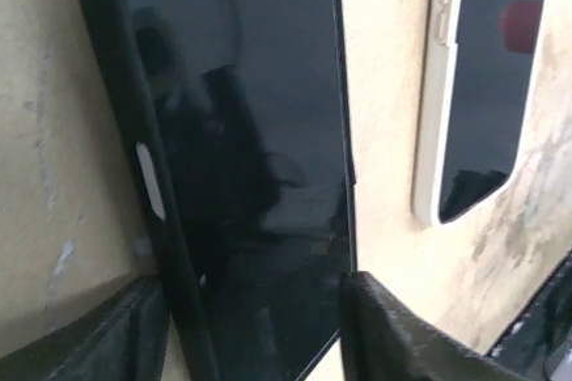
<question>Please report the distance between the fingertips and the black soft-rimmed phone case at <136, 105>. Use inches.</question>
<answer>2.3 inches</answer>
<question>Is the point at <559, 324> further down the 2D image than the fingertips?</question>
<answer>yes</answer>
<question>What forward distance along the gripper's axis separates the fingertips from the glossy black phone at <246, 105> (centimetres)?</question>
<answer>2.4 centimetres</answer>
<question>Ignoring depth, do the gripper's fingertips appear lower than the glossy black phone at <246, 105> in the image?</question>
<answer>yes</answer>
